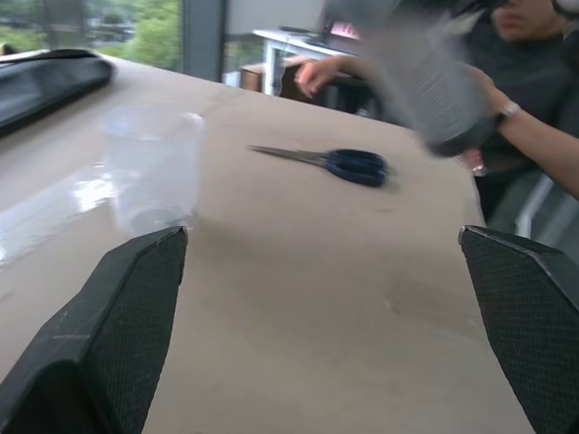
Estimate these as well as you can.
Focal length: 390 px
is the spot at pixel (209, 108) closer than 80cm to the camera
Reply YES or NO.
YES
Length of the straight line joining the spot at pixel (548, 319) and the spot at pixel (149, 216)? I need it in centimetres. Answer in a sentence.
The real-world distance between the spot at pixel (548, 319) and the spot at pixel (149, 216) is approximately 28cm.
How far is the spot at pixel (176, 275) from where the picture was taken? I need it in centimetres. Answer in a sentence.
The spot at pixel (176, 275) has a depth from the camera of 9cm.
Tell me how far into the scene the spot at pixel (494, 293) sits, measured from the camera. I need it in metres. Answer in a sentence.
Along the camera's viewing axis, the spot at pixel (494, 293) is 0.09m out.
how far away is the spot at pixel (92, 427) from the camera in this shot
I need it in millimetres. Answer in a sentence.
The range from the camera to the spot at pixel (92, 427) is 59mm.
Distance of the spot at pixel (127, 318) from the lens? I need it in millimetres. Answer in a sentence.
The z-distance from the camera to the spot at pixel (127, 318) is 67mm.
